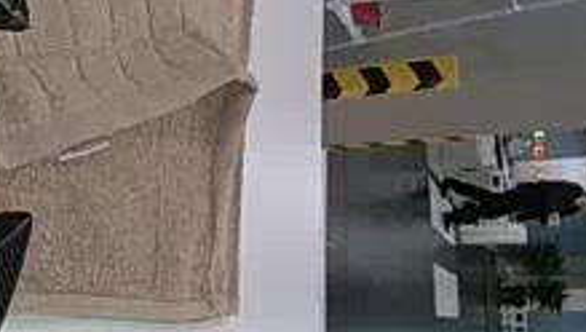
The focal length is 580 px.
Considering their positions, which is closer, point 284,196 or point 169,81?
point 169,81

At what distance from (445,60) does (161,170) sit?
194.2 cm

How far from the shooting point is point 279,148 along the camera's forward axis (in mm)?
486

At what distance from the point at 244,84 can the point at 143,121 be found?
0.09 m

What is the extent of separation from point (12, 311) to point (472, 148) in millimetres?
7012

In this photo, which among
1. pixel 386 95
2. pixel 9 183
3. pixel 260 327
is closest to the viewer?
pixel 9 183

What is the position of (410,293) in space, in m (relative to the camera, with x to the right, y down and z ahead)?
(0.993, 1.083, 5.216)

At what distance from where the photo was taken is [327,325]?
3.15m

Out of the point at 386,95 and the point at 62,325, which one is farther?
the point at 386,95

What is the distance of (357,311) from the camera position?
3656 millimetres

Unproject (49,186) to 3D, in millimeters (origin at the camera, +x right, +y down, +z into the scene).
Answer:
(-102, 9, 236)

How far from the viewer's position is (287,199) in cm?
49.5

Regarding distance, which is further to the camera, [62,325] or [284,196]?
[284,196]

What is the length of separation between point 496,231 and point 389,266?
487.6cm

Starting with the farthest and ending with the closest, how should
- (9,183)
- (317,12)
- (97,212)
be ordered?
(317,12) → (97,212) → (9,183)

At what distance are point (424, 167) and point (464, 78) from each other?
14.409 ft

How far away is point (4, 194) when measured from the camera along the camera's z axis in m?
0.21

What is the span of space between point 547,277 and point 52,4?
14.90 metres

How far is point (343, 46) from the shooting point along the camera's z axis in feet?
7.29

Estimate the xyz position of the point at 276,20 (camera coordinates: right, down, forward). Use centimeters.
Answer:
(-1.5, -12.7, 49.9)

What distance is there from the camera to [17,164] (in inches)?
8.49

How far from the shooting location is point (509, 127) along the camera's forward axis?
264.4 cm

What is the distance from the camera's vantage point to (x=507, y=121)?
2565 millimetres
